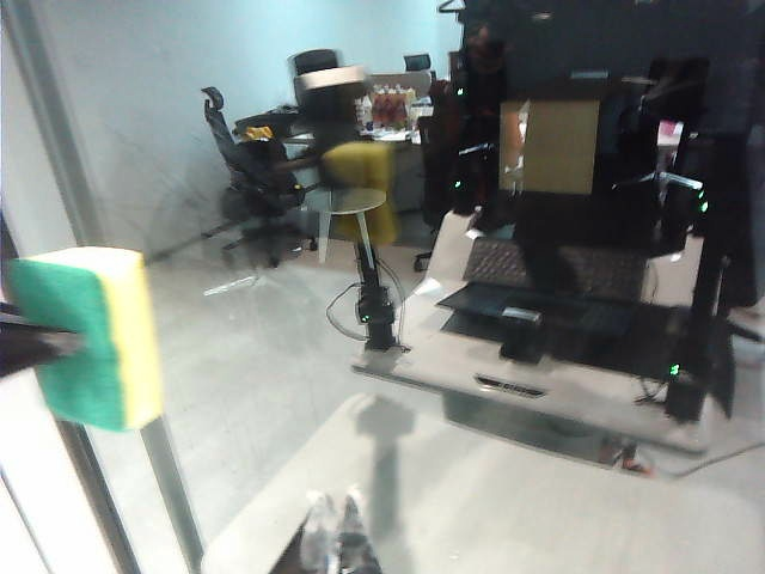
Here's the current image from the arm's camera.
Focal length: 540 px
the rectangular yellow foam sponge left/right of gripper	Left
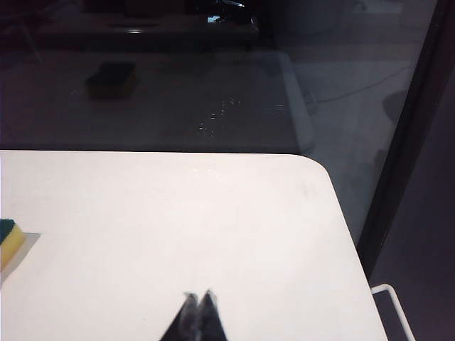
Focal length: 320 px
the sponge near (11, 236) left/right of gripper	Left
